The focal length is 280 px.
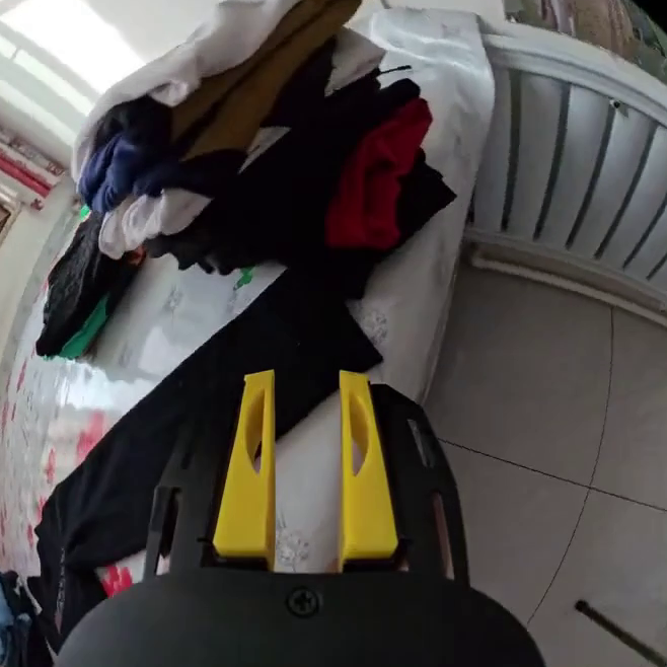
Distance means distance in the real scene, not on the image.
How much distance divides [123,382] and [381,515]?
0.468 m

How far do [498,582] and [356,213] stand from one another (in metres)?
1.200

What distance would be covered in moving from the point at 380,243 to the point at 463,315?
1.019 m

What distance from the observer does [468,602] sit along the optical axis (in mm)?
37

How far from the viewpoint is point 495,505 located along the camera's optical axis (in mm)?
808

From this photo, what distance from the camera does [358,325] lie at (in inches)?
10.41

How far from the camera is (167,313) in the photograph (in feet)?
1.257

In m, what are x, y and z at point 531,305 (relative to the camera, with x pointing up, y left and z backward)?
(0.145, -0.832, -1.057)

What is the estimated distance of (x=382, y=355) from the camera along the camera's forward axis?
25.6 centimetres

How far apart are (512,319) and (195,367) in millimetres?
1184

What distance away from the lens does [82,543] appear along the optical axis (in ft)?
0.866

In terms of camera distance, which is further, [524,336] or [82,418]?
[524,336]

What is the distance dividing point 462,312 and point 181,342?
1.106 meters

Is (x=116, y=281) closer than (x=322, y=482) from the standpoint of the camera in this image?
No

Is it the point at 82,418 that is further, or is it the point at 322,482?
the point at 82,418

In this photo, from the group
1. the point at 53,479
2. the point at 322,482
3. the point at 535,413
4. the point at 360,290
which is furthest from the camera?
the point at 535,413

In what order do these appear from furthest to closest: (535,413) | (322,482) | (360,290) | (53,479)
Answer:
(535,413) > (53,479) > (360,290) > (322,482)

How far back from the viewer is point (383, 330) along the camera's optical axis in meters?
0.263

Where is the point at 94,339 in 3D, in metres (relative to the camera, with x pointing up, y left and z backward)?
(0.009, 0.492, -0.461)

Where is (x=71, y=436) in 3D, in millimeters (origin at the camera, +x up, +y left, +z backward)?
(-194, 546, -402)

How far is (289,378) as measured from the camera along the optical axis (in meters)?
0.259

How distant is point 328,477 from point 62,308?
1.871 ft

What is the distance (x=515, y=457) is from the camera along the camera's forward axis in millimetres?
859
